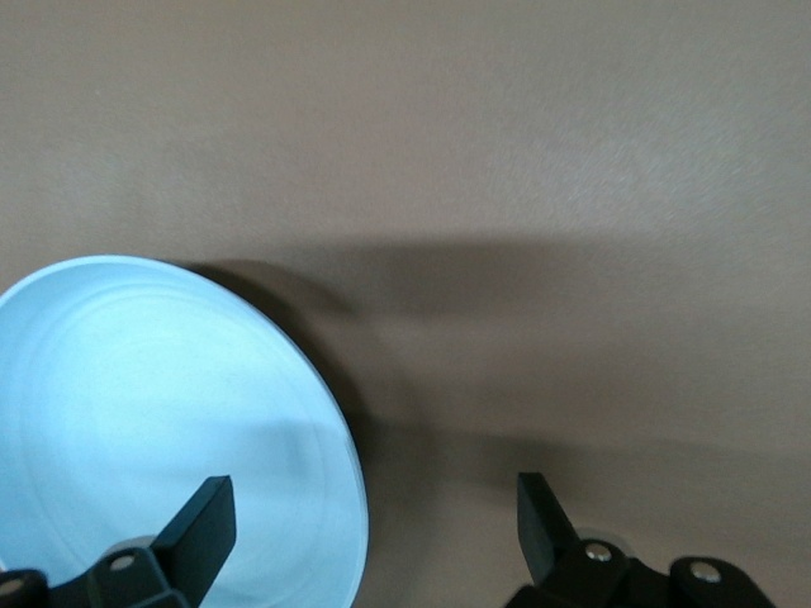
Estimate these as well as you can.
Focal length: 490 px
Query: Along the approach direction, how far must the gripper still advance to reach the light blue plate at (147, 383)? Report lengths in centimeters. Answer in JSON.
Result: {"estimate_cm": 6.1}
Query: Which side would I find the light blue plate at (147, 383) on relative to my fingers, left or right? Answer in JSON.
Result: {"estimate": "left"}
